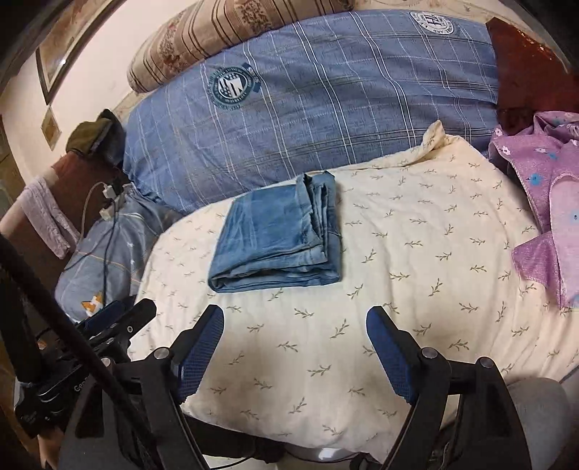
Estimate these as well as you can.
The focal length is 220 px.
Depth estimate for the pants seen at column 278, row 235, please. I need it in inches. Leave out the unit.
12.4

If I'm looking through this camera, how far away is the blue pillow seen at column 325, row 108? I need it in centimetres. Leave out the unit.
46.2

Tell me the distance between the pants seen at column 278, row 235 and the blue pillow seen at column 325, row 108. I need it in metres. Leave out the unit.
0.367

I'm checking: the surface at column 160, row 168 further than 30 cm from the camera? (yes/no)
yes

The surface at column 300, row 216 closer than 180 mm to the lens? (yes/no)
no

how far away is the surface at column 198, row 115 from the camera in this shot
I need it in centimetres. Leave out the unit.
52.7

